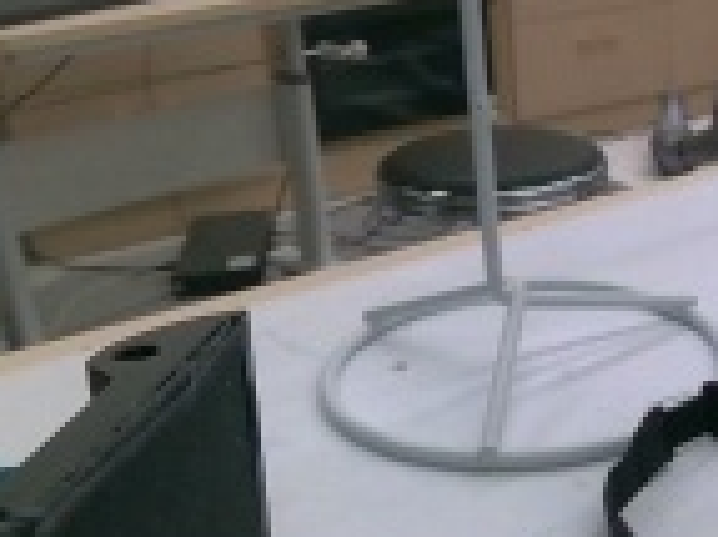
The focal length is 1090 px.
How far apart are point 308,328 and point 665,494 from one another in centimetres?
17.5

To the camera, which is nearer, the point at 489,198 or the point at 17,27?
the point at 489,198

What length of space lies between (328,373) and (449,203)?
1.05 metres

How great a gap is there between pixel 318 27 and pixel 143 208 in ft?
1.92

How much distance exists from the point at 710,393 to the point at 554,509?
60mm

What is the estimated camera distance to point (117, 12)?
1.49 meters

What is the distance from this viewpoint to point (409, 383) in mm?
366

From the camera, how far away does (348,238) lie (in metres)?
2.55

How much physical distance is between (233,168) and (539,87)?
1.25m

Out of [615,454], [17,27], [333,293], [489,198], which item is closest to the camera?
[615,454]

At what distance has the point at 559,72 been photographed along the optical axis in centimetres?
307.4

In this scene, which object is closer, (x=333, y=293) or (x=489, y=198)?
(x=489, y=198)

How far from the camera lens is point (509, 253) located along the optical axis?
47.1 centimetres

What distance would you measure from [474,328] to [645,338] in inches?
2.50

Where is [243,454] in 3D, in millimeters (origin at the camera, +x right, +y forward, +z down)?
(-10, 100, 17)

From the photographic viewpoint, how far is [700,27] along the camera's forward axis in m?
3.23

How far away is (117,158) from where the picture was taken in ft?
6.42

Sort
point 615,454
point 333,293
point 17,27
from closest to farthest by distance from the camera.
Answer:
1. point 615,454
2. point 333,293
3. point 17,27

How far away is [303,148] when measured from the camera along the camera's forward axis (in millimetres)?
2106

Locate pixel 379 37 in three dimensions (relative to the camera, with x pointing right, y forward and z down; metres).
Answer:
(0.062, 2.744, -0.564)

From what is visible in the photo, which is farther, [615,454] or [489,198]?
[489,198]

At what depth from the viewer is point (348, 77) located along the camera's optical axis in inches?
108.57

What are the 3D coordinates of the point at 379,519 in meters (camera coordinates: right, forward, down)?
(0.006, 0.291, 0.067)
